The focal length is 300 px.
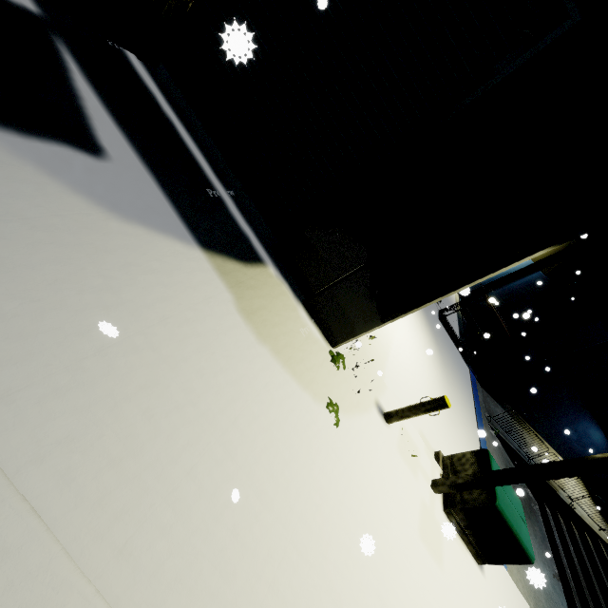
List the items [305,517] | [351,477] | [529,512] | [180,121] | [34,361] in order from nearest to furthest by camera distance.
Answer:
[34,361] → [305,517] → [351,477] → [180,121] → [529,512]

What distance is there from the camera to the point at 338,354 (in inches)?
202

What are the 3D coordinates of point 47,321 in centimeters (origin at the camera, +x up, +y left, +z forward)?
(-13, 194, 230)

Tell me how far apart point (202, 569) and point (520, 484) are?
1359cm

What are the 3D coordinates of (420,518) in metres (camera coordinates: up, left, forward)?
(-3.52, -1.91, 5.00)

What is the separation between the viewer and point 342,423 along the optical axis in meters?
4.53

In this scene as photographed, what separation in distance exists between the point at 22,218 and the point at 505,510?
25.7ft

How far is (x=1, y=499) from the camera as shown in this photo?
1726 millimetres

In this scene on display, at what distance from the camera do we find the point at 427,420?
747 cm

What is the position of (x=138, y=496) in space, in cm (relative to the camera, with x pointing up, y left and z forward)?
(-142, 122, 224)

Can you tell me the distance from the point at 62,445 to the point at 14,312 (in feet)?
3.29

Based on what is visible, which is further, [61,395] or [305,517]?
[305,517]

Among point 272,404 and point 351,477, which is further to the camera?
point 351,477

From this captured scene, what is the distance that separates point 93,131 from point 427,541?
7.33 m

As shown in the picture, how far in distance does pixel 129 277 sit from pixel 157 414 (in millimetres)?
1344

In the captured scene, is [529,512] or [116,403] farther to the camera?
[529,512]

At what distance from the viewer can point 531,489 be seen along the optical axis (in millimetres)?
12180

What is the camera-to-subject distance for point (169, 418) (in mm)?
2662

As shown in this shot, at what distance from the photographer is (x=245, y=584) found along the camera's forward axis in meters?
2.53

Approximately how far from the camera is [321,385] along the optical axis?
4.57 m

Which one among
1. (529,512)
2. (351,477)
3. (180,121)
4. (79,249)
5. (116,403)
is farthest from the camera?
(529,512)

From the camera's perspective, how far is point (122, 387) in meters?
2.49

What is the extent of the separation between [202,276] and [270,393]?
1.65m
